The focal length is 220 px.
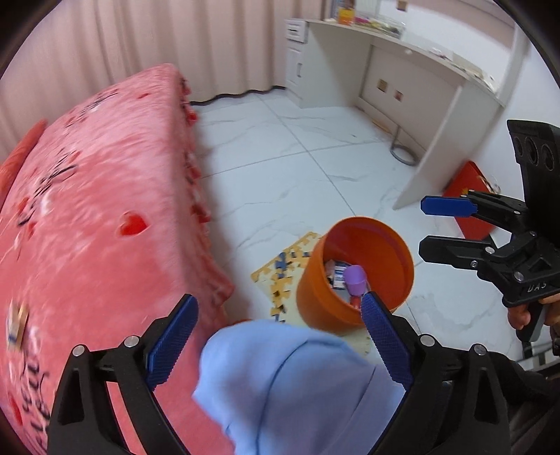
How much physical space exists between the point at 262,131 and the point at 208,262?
104.9 centimetres

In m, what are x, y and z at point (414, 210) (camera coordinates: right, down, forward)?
(0.695, -0.156, 0.933)

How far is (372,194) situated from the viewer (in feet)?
3.179

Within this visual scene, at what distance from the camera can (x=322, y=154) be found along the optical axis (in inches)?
43.44

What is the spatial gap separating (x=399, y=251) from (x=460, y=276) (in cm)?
68.9

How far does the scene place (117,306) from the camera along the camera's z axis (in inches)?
7.46

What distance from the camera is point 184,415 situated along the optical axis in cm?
15.0

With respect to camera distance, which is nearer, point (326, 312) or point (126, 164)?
point (126, 164)

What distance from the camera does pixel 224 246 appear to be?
80.8 cm

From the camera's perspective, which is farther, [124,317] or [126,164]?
[126,164]

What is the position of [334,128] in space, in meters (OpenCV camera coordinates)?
(0.376, -0.748, 1.260)

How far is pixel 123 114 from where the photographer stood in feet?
1.399

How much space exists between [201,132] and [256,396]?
4.666 feet

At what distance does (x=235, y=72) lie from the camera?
1285mm

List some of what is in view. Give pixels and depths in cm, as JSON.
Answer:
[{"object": "orange bucket", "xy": [352, 280], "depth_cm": 60.4}]

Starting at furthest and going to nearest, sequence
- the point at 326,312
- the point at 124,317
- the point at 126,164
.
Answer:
the point at 326,312 → the point at 126,164 → the point at 124,317

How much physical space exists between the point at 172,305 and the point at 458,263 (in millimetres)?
271

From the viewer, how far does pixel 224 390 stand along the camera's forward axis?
0.162 meters
